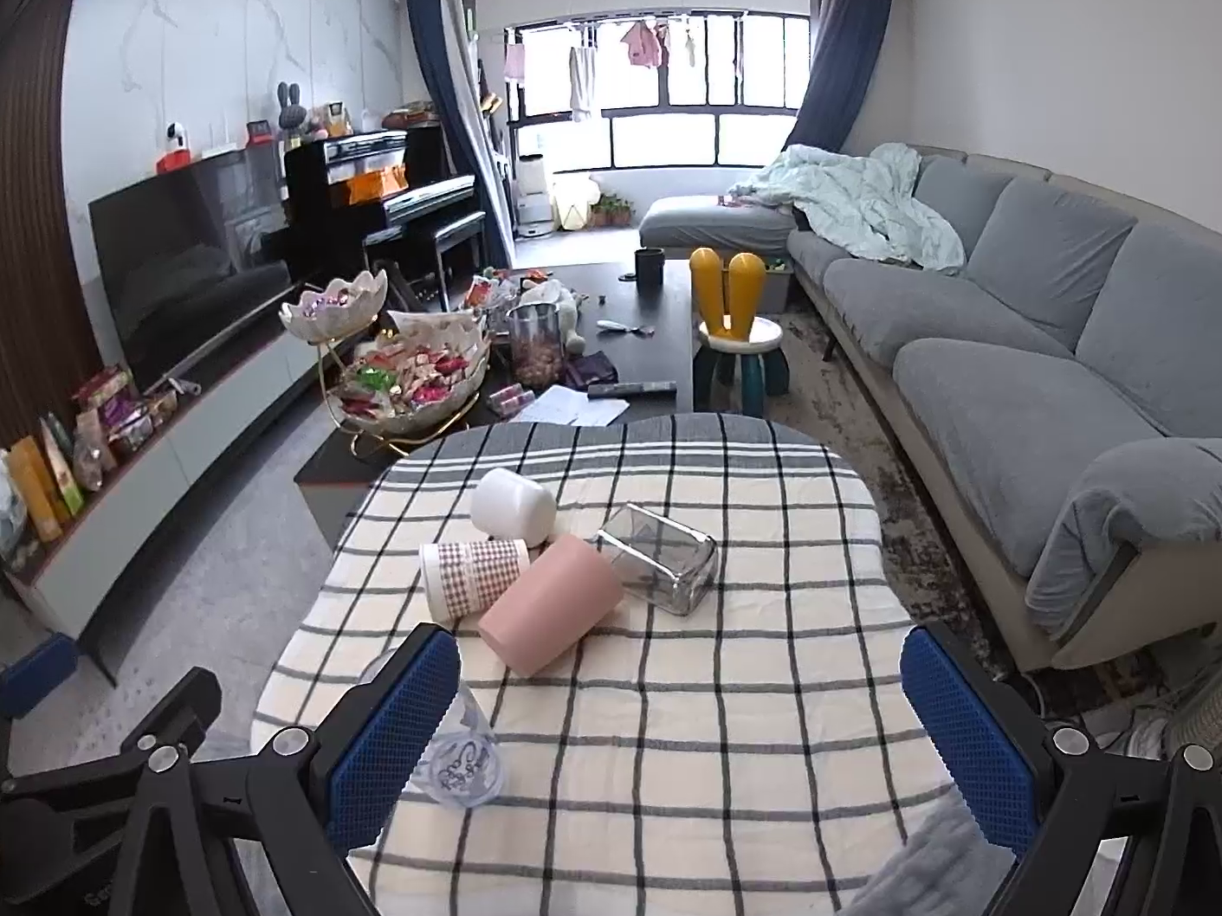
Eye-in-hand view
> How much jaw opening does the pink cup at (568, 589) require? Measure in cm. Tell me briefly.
The width of the pink cup at (568, 589) is 6.6 cm.
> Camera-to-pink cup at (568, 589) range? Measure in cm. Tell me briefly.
The depth of the pink cup at (568, 589) is 39.5 cm.
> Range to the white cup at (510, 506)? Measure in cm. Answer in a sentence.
From the viewpoint of this photo, the white cup at (510, 506) is 48.1 cm away.
